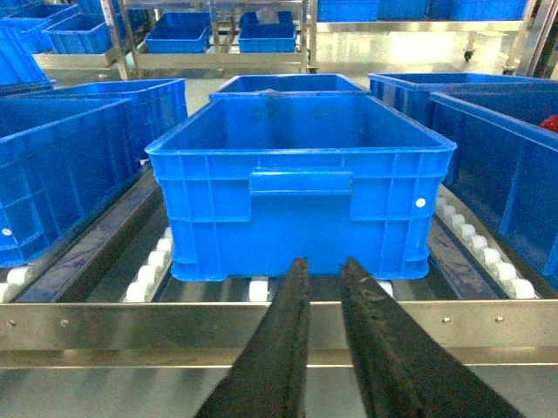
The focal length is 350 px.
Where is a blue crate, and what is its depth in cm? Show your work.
Pixel: (301, 183)
Edge pixels: (162, 187), (439, 185)
Size in the image = √((439 − 162)² + (187 − 185)²) = 277 px
Actual size ≈ 28.9 cm
Depth = focal length × actual size / size in the image = 350 × 28.9 / 277 = 36.5 cm
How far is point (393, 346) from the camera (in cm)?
6.4
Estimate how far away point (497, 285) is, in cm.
43.6
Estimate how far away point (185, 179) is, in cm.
35.3
